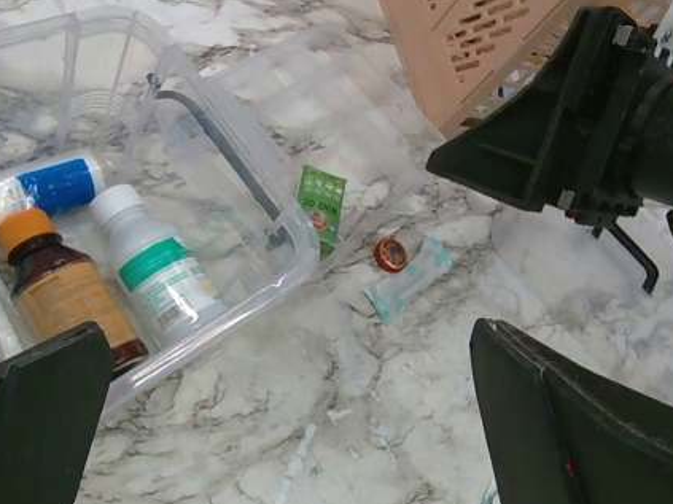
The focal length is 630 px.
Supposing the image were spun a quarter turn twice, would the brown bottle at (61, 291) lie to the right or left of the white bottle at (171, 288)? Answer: right
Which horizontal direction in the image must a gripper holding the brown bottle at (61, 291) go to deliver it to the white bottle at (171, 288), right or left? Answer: right
